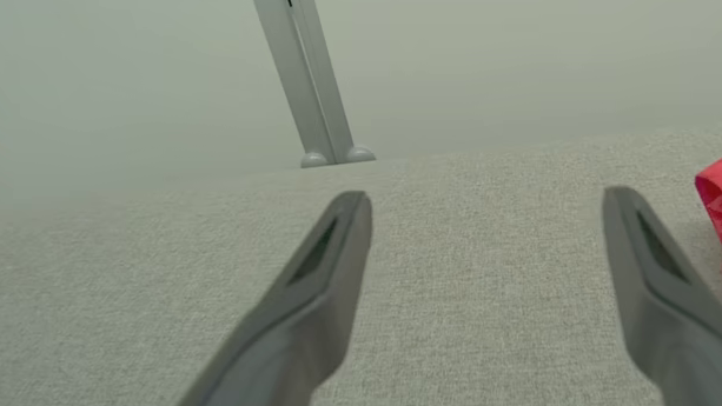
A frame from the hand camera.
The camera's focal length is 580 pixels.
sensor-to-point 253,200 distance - 18.6 inches
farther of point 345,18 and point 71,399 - point 345,18
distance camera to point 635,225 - 3.5 inches
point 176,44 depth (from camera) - 31.5 inches
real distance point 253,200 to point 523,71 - 15.8 inches
